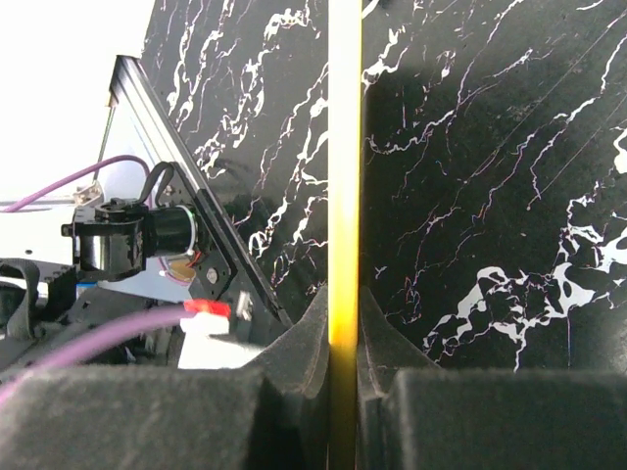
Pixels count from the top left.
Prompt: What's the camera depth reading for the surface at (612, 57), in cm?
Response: 22.3 centimetres

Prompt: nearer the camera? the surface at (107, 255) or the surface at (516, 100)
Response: the surface at (516, 100)

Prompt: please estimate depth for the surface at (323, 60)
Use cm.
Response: 38.3 centimetres

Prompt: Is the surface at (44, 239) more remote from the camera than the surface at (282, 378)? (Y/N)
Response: Y

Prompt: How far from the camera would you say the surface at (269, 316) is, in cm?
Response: 48.0 centimetres

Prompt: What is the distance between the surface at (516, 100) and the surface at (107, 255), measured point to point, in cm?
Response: 41.5 centimetres

